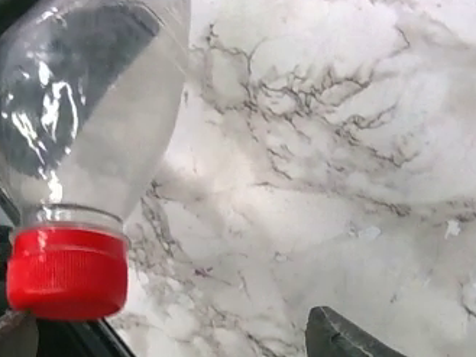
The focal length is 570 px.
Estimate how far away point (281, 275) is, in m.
0.33
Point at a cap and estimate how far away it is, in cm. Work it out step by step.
Location: (65, 272)
Edges: (7, 273), (126, 273)
Span in pixels = 126 - 7 = 119 px
Physical span ≈ 3.1 cm
Depth = focal length · physical span / span in pixels = 570 · 3.1 / 119 = 14.8 cm
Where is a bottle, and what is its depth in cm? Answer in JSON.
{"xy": [78, 85], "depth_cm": 15.0}
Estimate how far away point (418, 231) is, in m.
0.28
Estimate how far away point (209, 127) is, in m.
0.39
